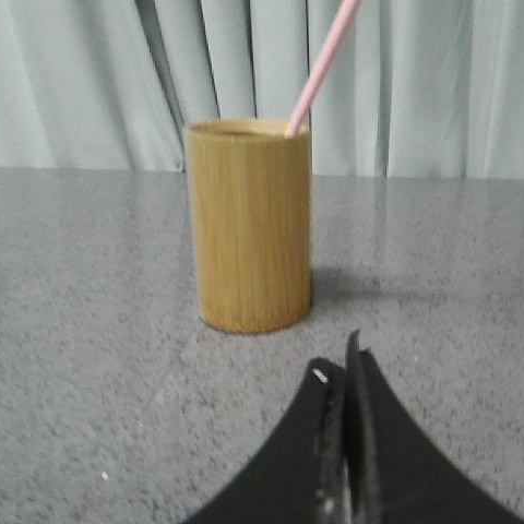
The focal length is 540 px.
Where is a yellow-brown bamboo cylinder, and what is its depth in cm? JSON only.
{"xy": [250, 223], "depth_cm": 33.4}
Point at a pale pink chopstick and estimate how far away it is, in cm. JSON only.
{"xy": [320, 64], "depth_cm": 32.1}
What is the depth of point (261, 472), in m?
0.07
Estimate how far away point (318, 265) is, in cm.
47.2
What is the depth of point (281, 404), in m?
0.29
